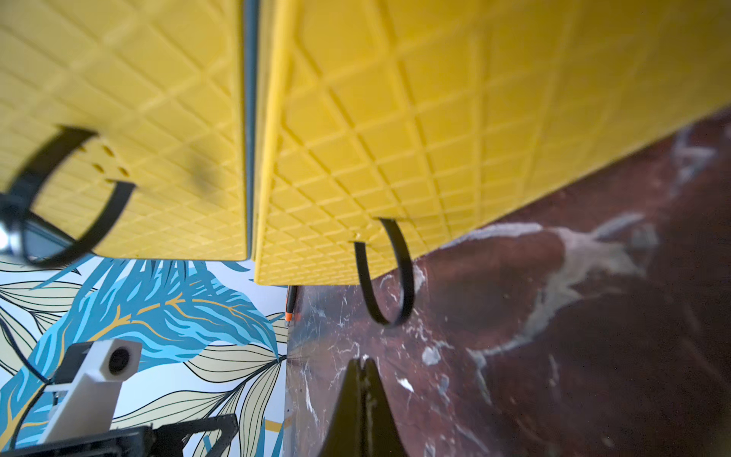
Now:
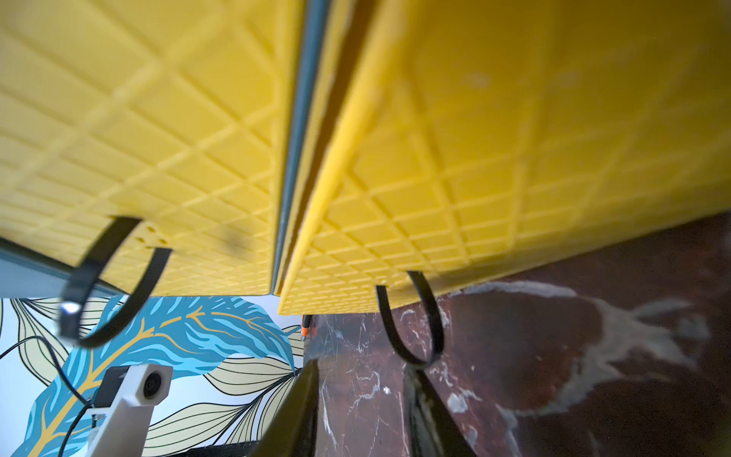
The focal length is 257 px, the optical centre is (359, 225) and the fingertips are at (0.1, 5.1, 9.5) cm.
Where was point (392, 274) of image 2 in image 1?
[366, 225]
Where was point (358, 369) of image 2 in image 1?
[339, 343]
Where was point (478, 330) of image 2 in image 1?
[452, 281]
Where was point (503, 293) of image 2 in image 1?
[475, 240]
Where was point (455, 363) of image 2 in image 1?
[430, 317]
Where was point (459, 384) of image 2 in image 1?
[433, 337]
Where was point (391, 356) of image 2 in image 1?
[370, 324]
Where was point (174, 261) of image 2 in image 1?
[138, 203]
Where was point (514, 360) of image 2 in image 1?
[484, 303]
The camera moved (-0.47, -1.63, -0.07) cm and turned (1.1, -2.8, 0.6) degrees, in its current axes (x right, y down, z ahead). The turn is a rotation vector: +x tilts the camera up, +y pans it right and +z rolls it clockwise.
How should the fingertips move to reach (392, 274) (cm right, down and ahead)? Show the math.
Same point in image 1: (366, 225)
Lens distortion: small
Without the rotation = (366, 225) rotated by (-1.1, 2.8, -0.6) degrees = (379, 230)
Shift in y = 230 - 274 = -44 px
Pixels from centre = 230 - 225 = 5 px
Depth = (focal length * move down - pixels from centre * move ahead) / shift = (257 * (-1.63) - 5 * (-0.07)) / (-44) = (-418.91 - (-0.35)) / (-44) = -418.56 / (-44) = 9.5 cm
Right of the camera = (x - centre x) * depth / focal length = (392 - 359) * 9.5 / 257 = 1.2 cm
Down from the camera = (y - centre y) * depth / focal length = (274 - 225) * 9.5 / 257 = 1.8 cm
Offset = (right, down, depth) - fingertips = (1.2, 1.8, 9.5) - (0.1, 5.1, 9.5) = (1.1, -3.3, 0.0) cm
Between the fingers? no
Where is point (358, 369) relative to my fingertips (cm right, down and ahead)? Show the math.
Same point in image 1: (339, 343)
Lens distortion: small, but non-square pixels can throw off triangulation
Depth by eye ~ 22.7 cm
Right of the camera ~ 0.0 cm
Down from the camera ~ 11.9 cm
Offset = (right, down, depth) - fingertips = (0.0, 11.9, 22.7) - (0.1, 5.1, 9.5) = (-0.1, 6.8, 13.2) cm
Between the fingers? no
